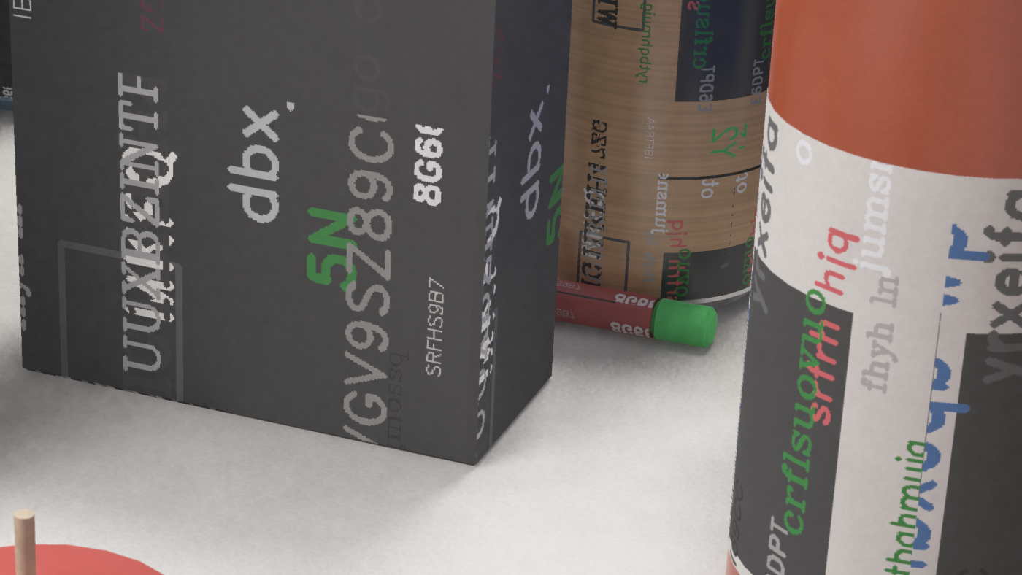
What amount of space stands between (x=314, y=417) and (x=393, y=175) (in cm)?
5.3

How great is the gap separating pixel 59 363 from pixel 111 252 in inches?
1.10

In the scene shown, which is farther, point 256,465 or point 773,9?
point 773,9

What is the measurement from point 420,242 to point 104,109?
0.212ft

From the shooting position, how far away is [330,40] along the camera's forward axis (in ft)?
1.493

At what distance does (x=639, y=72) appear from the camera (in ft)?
1.700

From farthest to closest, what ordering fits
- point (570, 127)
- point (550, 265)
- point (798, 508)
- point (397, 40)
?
point (570, 127), point (550, 265), point (397, 40), point (798, 508)

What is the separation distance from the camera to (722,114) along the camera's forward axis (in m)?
0.523

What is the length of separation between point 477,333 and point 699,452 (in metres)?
0.051

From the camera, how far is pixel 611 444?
0.489 metres

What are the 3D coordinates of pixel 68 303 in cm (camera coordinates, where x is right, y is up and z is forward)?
(-8.4, -0.3, 49.6)

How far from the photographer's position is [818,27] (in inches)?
14.66

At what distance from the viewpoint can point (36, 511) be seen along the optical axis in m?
0.456

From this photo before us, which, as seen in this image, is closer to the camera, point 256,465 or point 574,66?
point 256,465

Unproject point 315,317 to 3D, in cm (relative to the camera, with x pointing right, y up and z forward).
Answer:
(-3.6, -0.5, 47.7)

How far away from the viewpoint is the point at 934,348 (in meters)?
0.377

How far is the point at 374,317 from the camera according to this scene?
47.3cm

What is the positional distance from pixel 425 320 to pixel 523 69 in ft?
0.159

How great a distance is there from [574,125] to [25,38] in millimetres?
115

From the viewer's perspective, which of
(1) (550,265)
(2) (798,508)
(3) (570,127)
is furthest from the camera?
(3) (570,127)

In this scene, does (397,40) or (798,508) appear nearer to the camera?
(798,508)

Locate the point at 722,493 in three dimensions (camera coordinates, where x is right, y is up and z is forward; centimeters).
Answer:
(3.8, -3.7, 47.3)

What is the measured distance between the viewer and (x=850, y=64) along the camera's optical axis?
368 millimetres
